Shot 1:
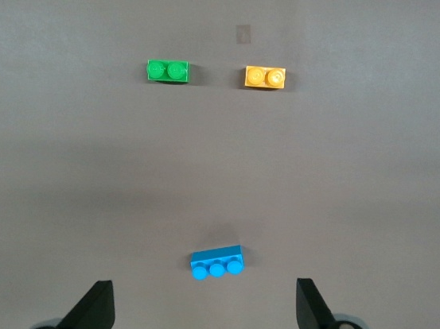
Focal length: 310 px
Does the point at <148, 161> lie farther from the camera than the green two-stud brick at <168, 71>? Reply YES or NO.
YES

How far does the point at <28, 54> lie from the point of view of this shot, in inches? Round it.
About 20 inches

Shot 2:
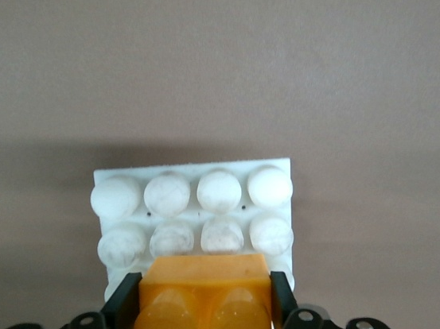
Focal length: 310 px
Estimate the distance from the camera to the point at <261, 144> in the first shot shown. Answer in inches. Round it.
About 21 inches

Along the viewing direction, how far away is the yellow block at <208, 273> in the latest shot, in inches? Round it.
About 6 inches

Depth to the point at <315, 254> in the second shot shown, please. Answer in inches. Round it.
About 9 inches

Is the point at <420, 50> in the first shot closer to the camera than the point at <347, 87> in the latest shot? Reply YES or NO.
NO

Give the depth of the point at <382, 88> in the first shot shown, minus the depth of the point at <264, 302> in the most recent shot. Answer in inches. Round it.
15 inches

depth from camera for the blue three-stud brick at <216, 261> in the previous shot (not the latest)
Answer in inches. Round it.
About 22 inches

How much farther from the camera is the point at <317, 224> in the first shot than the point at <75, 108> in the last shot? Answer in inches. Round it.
15 inches

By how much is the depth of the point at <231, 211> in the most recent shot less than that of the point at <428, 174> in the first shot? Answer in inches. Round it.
14 inches

